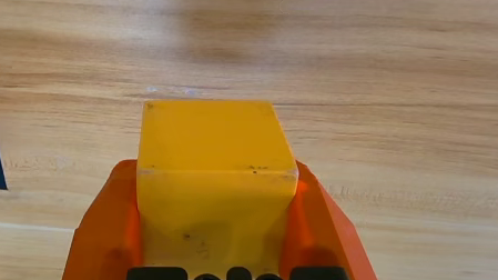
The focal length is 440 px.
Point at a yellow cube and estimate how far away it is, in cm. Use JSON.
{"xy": [217, 172], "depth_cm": 11.0}
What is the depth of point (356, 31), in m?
0.190
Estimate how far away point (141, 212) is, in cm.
11.7
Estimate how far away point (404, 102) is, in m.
0.207
